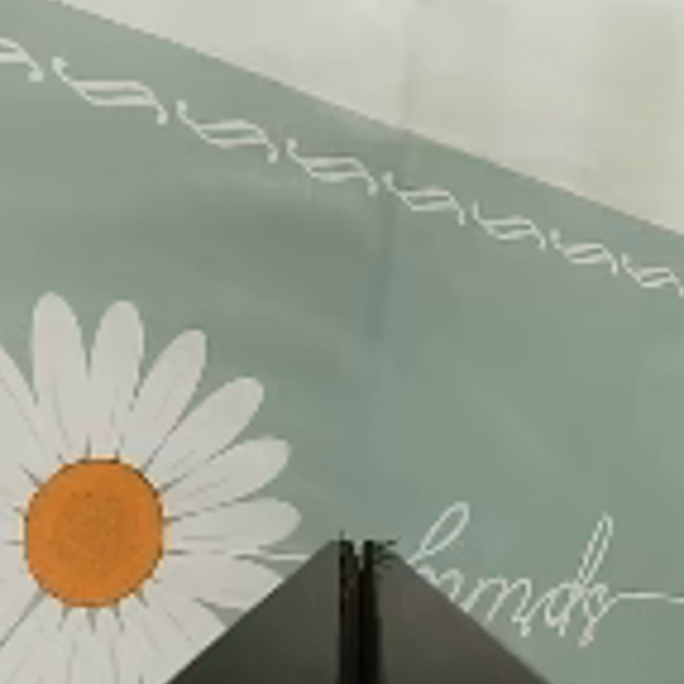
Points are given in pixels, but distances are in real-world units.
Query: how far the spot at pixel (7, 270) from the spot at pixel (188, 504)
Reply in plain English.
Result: From the spot at pixel (7, 270) to the spot at pixel (188, 504) it is 7.7 cm.
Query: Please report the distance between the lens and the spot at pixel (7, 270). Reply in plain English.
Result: The camera depth at the spot at pixel (7, 270) is 28.7 cm.
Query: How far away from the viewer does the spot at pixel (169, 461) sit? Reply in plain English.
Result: The distance from the camera to the spot at pixel (169, 461) comes out to 30.7 cm.
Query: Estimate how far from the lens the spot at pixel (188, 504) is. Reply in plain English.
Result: The spot at pixel (188, 504) appears at a camera distance of 30.9 cm.
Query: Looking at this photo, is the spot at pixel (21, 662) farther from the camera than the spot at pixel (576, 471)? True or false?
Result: False
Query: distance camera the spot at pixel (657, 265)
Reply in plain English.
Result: Measured from the camera, the spot at pixel (657, 265) is 41.6 cm away.
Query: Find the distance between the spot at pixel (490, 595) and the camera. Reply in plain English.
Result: From the lens, the spot at pixel (490, 595) is about 36.4 cm away.
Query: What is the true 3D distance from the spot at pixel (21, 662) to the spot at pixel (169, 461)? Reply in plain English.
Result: The direct distance between the spot at pixel (21, 662) and the spot at pixel (169, 461) works out to 6.3 cm.
